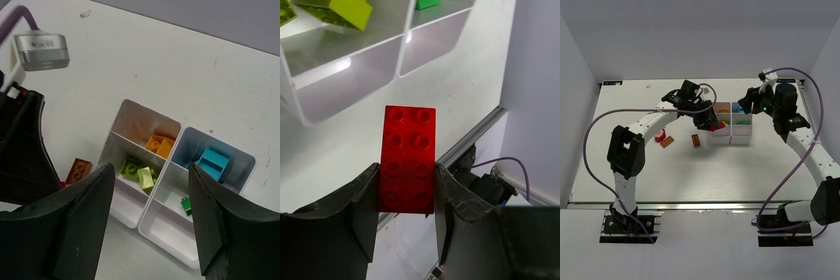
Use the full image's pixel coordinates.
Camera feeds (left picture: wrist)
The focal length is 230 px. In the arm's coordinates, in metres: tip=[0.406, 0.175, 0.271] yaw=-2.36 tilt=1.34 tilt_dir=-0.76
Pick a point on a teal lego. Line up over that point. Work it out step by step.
Teal lego: pixel (214, 162)
Spot straight below the gripper: (173, 213)
Gap right in the picture ≈ 0.054 m
Gap up in the picture ≈ 0.052 m
Picture right, in the arm's axes = (cos(yaw), sin(yaw)) = (cos(-2.36), sin(-2.36)) = (-0.710, -0.704)
Picture up, in the arm's axes = (-sin(yaw), cos(yaw)) = (0.704, -0.710)
Move = gap right × picture right + gap up × picture up = 0.054 × (-0.710, -0.704) + 0.052 × (0.704, -0.710) = (-0.002, -0.075) m
Target = tip + move = (0.406, 0.175) + (-0.002, -0.075) = (0.404, 0.100) m
Length of the move = √((-0.002)² + (-0.075)²) = 0.075 m
Lined up to begin with (within 0.02 m)? 0.075 ≥ 0.02, so no
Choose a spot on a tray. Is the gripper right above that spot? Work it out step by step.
Tray: pixel (175, 225)
Spot straight below the gripper: (173, 213)
Gap right in the picture ≈ -0.004 m
Gap up in the picture ≈ -0.007 m
Picture right, in the arm's axes = (cos(yaw), sin(yaw)) = (cos(-2.36), sin(-2.36)) = (-0.710, -0.704)
Picture up, in the arm's axes = (-sin(yaw), cos(yaw)) = (0.704, -0.710)
Move = gap right × picture right + gap up × picture up = -0.004 × (-0.710, -0.704) + (-0.007) × (0.704, -0.710) = (-0.002, 0.008) m
Target = tip + move = (0.406, 0.175) + (-0.002, 0.008) = (0.404, 0.183) m
Length of the move = √((-0.002)² + 0.008²) = 0.008 m
Lined up (within 0.02 m)? 0.008 < 0.02, so yes
